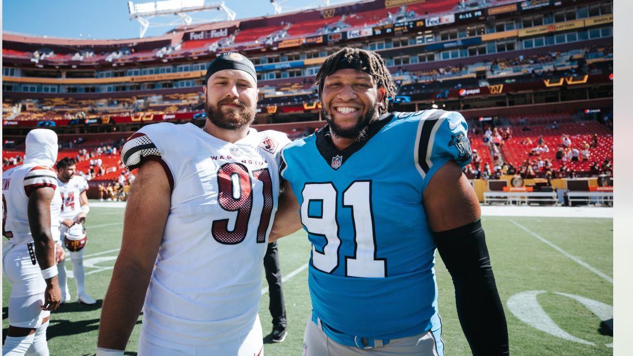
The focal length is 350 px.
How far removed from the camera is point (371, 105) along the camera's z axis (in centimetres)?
187

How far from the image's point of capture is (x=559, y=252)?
304 inches

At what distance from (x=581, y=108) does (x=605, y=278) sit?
31092 mm

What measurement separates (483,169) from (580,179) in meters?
5.92

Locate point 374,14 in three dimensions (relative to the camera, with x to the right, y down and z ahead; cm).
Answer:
(713, -2016, 4435)

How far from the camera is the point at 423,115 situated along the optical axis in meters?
1.76

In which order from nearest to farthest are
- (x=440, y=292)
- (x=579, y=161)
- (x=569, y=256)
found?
(x=440, y=292) → (x=569, y=256) → (x=579, y=161)

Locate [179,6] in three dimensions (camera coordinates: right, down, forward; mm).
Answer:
(-20450, -25471, 52485)

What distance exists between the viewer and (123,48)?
162ft

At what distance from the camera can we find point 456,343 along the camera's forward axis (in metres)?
3.75

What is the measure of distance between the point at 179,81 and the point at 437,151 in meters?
49.9

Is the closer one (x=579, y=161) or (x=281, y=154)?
(x=281, y=154)

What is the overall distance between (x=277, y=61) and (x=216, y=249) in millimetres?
45519

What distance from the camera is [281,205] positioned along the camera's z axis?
2208 mm

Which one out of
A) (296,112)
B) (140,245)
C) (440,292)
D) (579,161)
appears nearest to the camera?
(140,245)

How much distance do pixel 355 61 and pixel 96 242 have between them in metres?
9.87

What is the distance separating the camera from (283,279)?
20.2 feet

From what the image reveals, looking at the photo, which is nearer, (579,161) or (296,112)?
(579,161)

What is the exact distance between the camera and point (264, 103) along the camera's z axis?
39611mm

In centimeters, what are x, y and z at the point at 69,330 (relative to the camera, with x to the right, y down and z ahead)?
(-293, 181, 407)

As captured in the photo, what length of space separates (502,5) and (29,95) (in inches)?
2230

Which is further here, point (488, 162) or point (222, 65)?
point (488, 162)

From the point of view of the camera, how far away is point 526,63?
34417 mm
